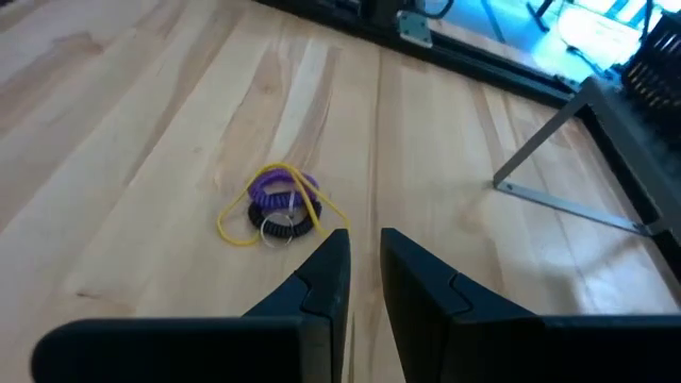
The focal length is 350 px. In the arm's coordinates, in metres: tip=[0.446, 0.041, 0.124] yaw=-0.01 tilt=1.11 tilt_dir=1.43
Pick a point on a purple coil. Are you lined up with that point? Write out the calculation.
Purple coil: at (272, 201)
Spot straight below the gripper: (299, 369)
Error right in the picture ≈ -0.031 m
Error up in the picture ≈ 0.103 m
Picture right, in the arm's axes = (cos(yaw), sin(yaw)) = (cos(-0.01), sin(-0.01)) = (1.000, -0.010)
Picture up, in the arm's axes = (-sin(yaw), cos(yaw)) = (0.010, 1.000)
Move = error right × picture right + error up × picture up = -0.031 × (1.000, -0.010) + 0.103 × (0.010, 1.000) = (-0.030, 0.103) m
New position = tip + move = (0.446, 0.041) + (-0.030, 0.103) = (0.416, 0.144) m
Length of the move = √((-0.030)² + 0.103²) = 0.107 m
Lined up (within 0.02 m)? 0.107 ≥ 0.02, so no
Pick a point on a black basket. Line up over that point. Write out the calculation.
Black basket: at (651, 76)
Spot straight below the gripper: (299, 369)
Error right in the picture ≈ 0.219 m
Error up in the picture ≈ 0.170 m
Picture right, in the arm's axes = (cos(yaw), sin(yaw)) = (cos(-0.01), sin(-0.01)) = (1.000, -0.010)
Picture up, in the arm's axes = (-sin(yaw), cos(yaw)) = (0.010, 1.000)
Move = error right × picture right + error up × picture up = 0.219 × (1.000, -0.010) + 0.170 × (0.010, 1.000) = (0.221, 0.168) m
New position = tip + move = (0.446, 0.041) + (0.221, 0.168) = (0.667, 0.209) m
Length of the move = √(0.221² + 0.168²) = 0.278 m
Already lined up (within 0.02 m)? 0.278 ≥ 0.02, so no
